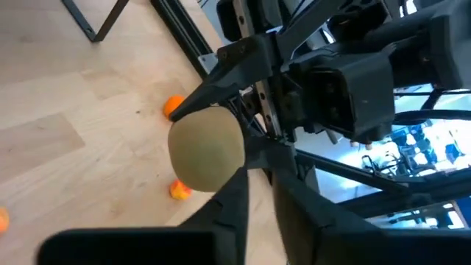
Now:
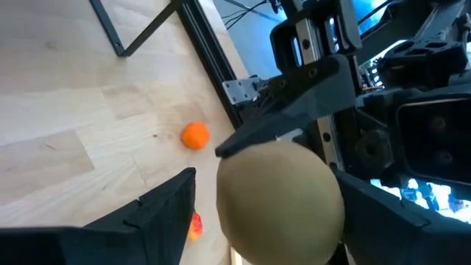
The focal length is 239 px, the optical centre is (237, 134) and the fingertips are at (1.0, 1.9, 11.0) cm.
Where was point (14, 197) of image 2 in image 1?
[18, 172]
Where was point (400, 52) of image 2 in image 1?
[343, 9]
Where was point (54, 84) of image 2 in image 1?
[34, 73]
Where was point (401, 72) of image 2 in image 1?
[347, 26]
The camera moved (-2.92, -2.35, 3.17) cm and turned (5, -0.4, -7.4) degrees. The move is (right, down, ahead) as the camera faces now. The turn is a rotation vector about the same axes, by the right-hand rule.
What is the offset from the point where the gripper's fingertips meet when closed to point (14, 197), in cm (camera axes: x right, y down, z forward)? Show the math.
Match in image 1: (18, 172)
Lens distortion: small
With the camera's turn undone = (18, 172) rotated by (-5, 0.4, 7.4) degrees = (14, 164)
Parallax in y = 164 − 197 = -33 px
Pixels from centre = 164 − 134 = 30 px
Depth = (focal length × move down − pixels from centre × move ahead) ÷ parallax = (239 × (-2.35) − 30 × 3.17) ÷ (-33) = (-561.65 − 95.1) ÷ (-33) = -656.75 ÷ (-33) = 19.9 cm
Right of the camera ≈ -18.8 cm
Down from the camera ≈ 5.3 cm
Offset = (right, down, depth) − fingertips = (-18.8, 5.3, 19.9) − (1.0, 1.9, 11.0) = (-19.8, 3.4, 8.9) cm
If I closed now, would that point be between the fingertips? no
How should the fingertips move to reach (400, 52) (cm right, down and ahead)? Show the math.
Match in image 1: (343, 9)
Lens distortion: small
With the camera's turn undone = (343, 9) rotated by (-5, 0.4, 7.4) degrees = (354, 48)
Parallax in x = 354 − 400 = -46 px
Pixels from centre = 354 − 237 = 117 px
Depth = (focal length × move right − pixels from centre × move ahead) ÷ parallax = (239 × (-2.92) − 117 × 3.17) ÷ (-46) = (-697.88 − 370.89) ÷ (-46) = -1068.77 ÷ (-46) = 23.2 cm
Right of the camera ≈ 16.0 cm
Down from the camera ≈ -8.1 cm
Offset = (right, down, depth) − fingertips = (16.0, -8.1, 23.2) − (1.0, 1.9, 11.0) = (15.0, -10.0, 12.2) cm
If I closed now, would that point be between the fingertips? no
